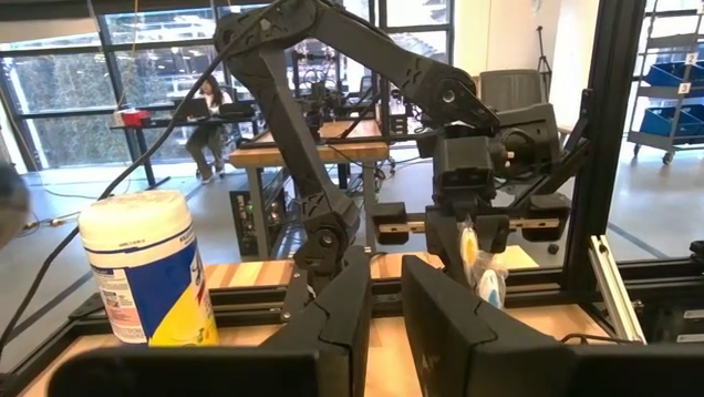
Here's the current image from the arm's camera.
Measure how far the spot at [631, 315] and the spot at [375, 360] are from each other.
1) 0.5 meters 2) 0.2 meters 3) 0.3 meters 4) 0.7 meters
3)
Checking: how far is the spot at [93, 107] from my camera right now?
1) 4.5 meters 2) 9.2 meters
1)
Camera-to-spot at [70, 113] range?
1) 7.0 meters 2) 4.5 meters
2)
